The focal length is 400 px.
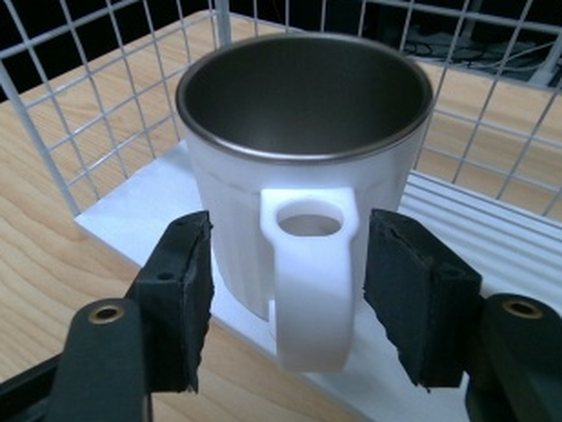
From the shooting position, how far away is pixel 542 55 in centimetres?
187.5

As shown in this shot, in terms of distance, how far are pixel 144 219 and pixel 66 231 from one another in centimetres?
5.9

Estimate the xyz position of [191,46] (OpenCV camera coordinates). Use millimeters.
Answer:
(-102, -188, 445)

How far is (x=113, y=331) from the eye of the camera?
59 millimetres

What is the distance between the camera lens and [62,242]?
24.1 cm

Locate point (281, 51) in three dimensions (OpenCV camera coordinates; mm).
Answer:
(0, -66, 164)

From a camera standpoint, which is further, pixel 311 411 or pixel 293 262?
pixel 311 411

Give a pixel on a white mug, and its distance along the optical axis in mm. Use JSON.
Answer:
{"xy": [301, 159], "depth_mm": 110}

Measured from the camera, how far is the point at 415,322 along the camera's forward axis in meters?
0.078

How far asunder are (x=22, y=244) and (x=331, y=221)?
0.224 metres

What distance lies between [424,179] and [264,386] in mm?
160

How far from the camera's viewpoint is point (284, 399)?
0.177 metres

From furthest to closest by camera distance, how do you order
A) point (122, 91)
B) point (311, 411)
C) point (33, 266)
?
point (122, 91), point (33, 266), point (311, 411)

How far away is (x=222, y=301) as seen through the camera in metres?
0.195

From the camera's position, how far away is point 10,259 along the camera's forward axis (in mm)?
233

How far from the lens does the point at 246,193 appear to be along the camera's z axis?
0.123 metres

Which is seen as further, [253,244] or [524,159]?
[524,159]

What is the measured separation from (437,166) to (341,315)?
0.221 meters
